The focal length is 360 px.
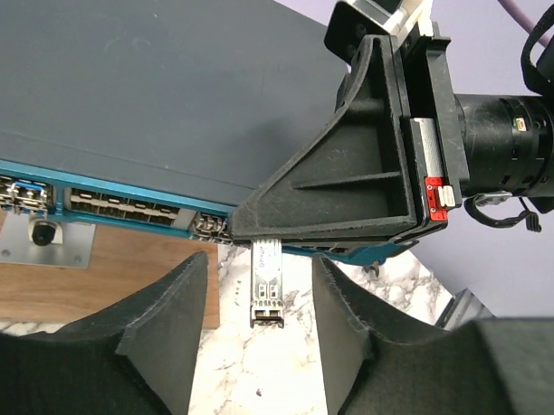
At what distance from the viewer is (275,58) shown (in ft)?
1.08

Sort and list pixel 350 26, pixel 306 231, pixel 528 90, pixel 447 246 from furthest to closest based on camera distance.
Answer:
1. pixel 447 246
2. pixel 528 90
3. pixel 350 26
4. pixel 306 231

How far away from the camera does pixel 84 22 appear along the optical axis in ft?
0.78

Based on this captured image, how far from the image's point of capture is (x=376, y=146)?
17.5 centimetres

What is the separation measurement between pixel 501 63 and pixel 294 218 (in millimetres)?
574

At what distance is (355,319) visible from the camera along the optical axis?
7.9 cm

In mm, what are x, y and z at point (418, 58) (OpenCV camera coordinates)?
(68, -71, 170)

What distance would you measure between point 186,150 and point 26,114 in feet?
0.27

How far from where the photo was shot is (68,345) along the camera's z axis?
0.05m

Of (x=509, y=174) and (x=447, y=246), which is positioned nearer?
(x=509, y=174)

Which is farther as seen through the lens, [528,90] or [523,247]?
[523,247]

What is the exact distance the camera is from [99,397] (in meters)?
0.06

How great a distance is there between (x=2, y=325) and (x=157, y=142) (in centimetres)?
32.4

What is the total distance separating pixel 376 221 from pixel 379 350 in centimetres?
10.7

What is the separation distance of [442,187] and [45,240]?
16.53 inches

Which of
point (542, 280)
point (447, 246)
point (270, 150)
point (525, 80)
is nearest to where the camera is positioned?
point (525, 80)

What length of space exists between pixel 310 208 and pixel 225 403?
36.0cm

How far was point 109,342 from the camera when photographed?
60 millimetres

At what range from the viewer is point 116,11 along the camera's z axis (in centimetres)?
25.8

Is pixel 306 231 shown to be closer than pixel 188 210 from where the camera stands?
Yes

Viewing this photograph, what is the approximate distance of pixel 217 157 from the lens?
0.746ft

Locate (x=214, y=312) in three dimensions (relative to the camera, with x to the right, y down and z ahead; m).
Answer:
(-0.084, 0.141, 0.472)

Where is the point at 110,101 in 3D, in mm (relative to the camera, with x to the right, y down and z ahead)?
(-99, -63, 212)
